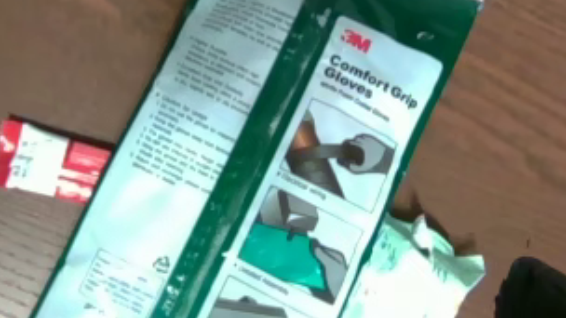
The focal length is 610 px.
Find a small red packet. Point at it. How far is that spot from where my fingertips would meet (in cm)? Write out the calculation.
Where the fingertips would meet: pixel (214, 291), depth: about 9.5 cm
Small red packet: pixel (53, 162), depth: about 30.4 cm
Forward = object depth - fingertip depth = 30.4 - 9.5 = 20.9 cm
Right of the fingertips: about -8.3 cm
Down from the fingertips: about 0.9 cm
Total distance = sqrt(forward^2 + right^2 + down^2) = sqrt(20.9^2 + (-8.3)^2 + 0.9^2) = 22.5 cm
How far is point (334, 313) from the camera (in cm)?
28.5
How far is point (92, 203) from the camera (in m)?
0.293
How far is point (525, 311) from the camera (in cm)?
8.6
